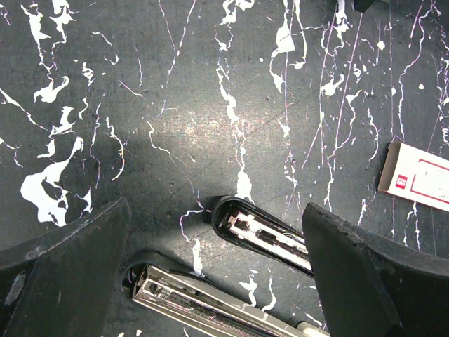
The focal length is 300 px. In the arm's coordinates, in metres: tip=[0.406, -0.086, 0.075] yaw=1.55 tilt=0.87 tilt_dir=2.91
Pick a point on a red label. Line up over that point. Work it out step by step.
Red label: at (402, 179)
Going straight down, the gripper lands at: (194, 194)
Gap right in the picture ≈ 0.158 m
Gap up in the picture ≈ 0.009 m
Picture right, in the arm's axes = (cos(yaw), sin(yaw)) = (cos(1.55), sin(1.55)) = (0.021, 1.000)
Picture up, in the arm's axes = (-sin(yaw), cos(yaw)) = (-1.000, 0.021)
Move = gap right × picture right + gap up × picture up = 0.158 × (0.021, 1.000) + 0.009 × (-1.000, 0.021) = (-0.006, 0.158) m
Target = tip + move = (0.406, -0.086) + (-0.006, 0.158) = (0.400, 0.072) m
Length of the move = √((-0.006)² + 0.158²) = 0.158 m
Lined up before moving (within 0.02 m)? 0.158 ≥ 0.02, so no
